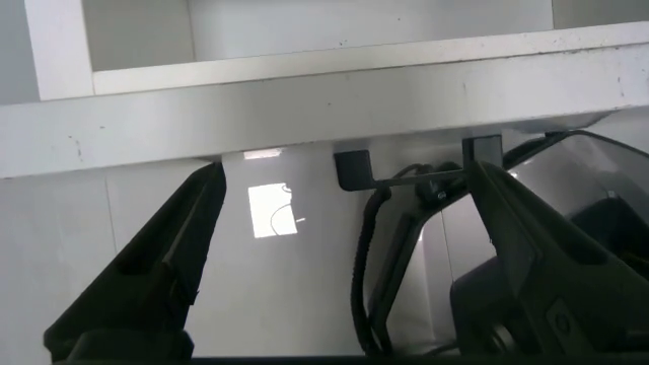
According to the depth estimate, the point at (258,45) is 32 centimeters from the camera.
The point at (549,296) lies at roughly 8 centimeters from the camera.
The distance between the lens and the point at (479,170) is 12 centimeters.
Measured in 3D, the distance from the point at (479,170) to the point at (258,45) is 27 centimeters.
